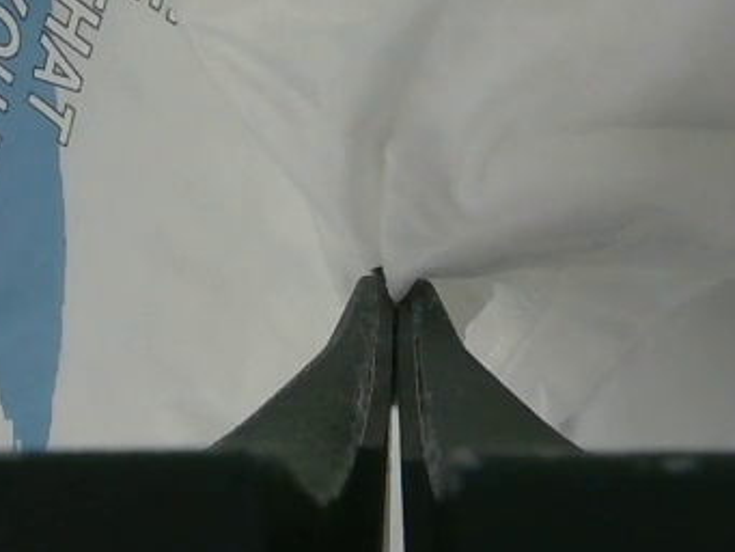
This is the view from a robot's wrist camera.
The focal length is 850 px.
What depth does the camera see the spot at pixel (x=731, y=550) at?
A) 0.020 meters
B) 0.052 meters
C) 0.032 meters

C

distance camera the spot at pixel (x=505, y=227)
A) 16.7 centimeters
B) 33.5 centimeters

A

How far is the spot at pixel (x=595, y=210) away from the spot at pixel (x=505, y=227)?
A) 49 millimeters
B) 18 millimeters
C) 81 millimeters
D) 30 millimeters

B

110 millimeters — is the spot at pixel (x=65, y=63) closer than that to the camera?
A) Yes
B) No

B

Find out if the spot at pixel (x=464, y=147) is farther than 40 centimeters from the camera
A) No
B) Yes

A

